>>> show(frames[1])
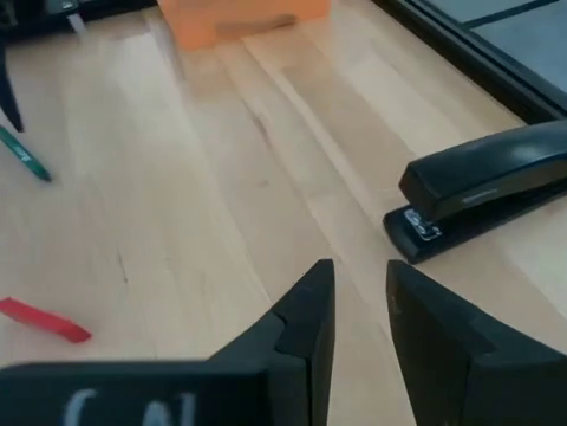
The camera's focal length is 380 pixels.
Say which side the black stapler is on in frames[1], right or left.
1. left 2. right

2

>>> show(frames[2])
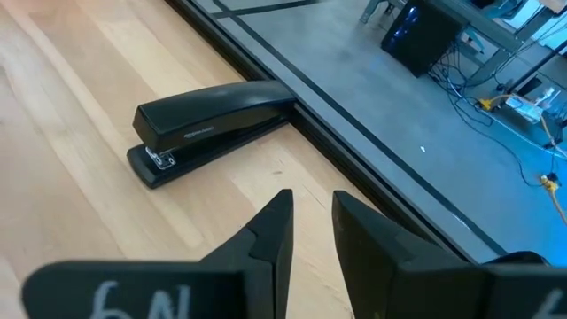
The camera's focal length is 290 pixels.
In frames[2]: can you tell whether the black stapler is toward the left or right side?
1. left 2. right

1

